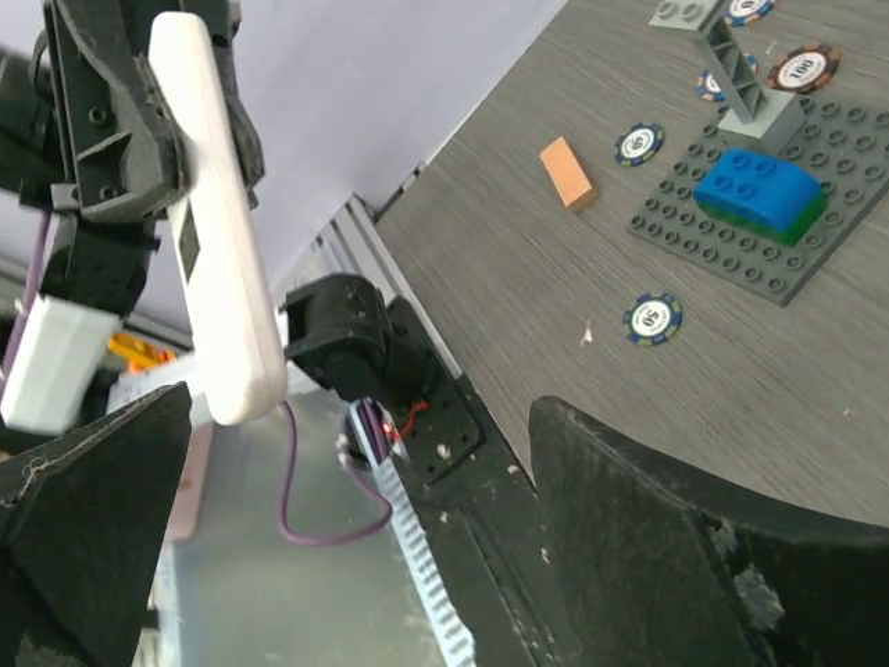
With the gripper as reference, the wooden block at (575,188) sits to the right.
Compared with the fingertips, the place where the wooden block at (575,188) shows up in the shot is higher.
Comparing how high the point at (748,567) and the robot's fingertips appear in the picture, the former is lower.
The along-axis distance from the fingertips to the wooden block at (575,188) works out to 0.331 metres.
